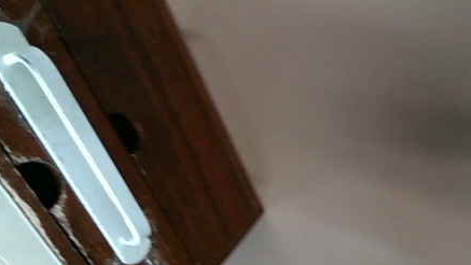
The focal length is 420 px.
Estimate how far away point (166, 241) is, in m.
0.40
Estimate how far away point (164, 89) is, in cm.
39.9
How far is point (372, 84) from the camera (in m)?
0.34
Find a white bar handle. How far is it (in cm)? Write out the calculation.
Position in the image: (63, 139)
Opposite edges: (48, 153), (91, 125)
Apparent size = sqrt((91 - 48)^2 + (153 - 125)^2) = 51 px
Physical size: about 3.9 cm
Distance from the camera = focal length * physical size / apparent size = 420 * 3.9 / 51 = 32.1 cm
